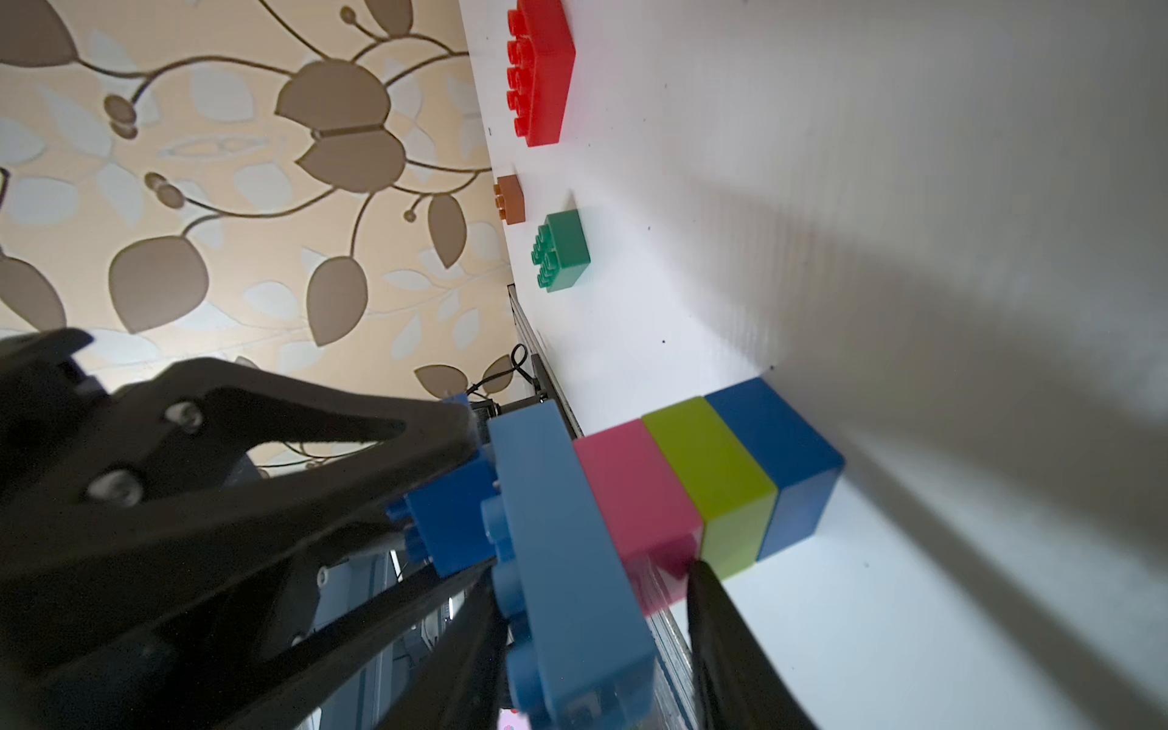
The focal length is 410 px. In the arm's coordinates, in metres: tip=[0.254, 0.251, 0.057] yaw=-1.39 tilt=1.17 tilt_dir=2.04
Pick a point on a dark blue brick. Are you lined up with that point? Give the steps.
Dark blue brick: pixel (448, 511)
Where the gripper would land if it went straight down: (786, 497)
Error right in the image ≈ -0.034 m
Error up in the image ≈ -0.002 m
Image right, in the arm's axes = (cos(yaw), sin(yaw)) = (cos(-1.39), sin(-1.39)) = (0.180, -0.984)
Image up, in the arm's axes = (-sin(yaw), cos(yaw)) = (0.984, 0.180)
Move = error right * image right + error up * image up = -0.034 * (0.180, -0.984) + (-0.002) * (0.984, 0.180) = (-0.008, 0.033) m
Goal = tip + move = (0.254, 0.251) + (-0.008, 0.033) = (0.246, 0.284) m
Length of the move = sqrt((-0.008)^2 + 0.033^2) = 0.034 m
Lined up (within 0.02 m)? 0.034 >= 0.02, so no
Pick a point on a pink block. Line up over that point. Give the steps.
Pink block: pixel (671, 493)
Where the gripper would land if it went straight down: (786, 497)
Error right in the image ≈ -0.004 m
Error up in the image ≈ 0.020 m
Image right, in the arm's axes = (cos(yaw), sin(yaw)) = (cos(-1.39), sin(-1.39)) = (0.180, -0.984)
Image up, in the arm's axes = (-sin(yaw), cos(yaw)) = (0.984, 0.180)
Move = error right * image right + error up * image up = -0.004 * (0.180, -0.984) + 0.020 * (0.984, 0.180) = (0.019, 0.008) m
Goal = tip + move = (0.254, 0.251) + (0.019, 0.008) = (0.273, 0.259) m
Length of the move = sqrt(0.019^2 + 0.008^2) = 0.021 m
Already lined up (within 0.02 m)? 0.021 >= 0.02, so no
